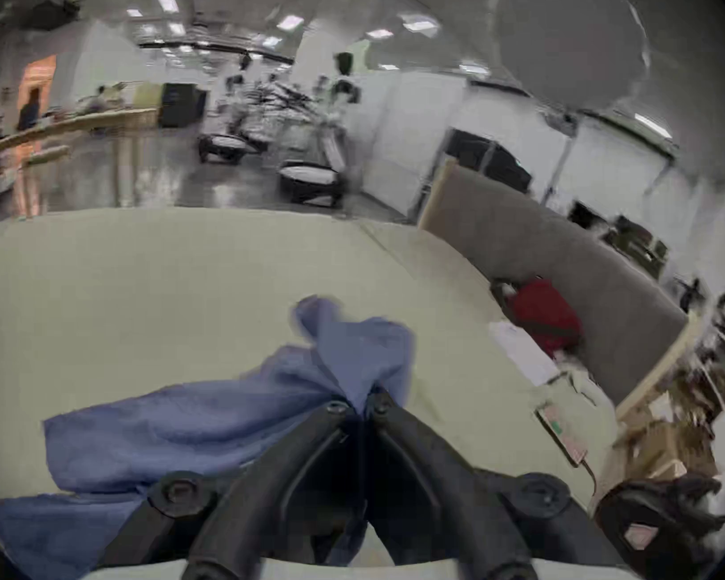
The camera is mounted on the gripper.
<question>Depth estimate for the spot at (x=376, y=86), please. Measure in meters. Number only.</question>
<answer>2.63</answer>
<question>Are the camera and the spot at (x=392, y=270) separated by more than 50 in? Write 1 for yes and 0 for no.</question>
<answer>0</answer>
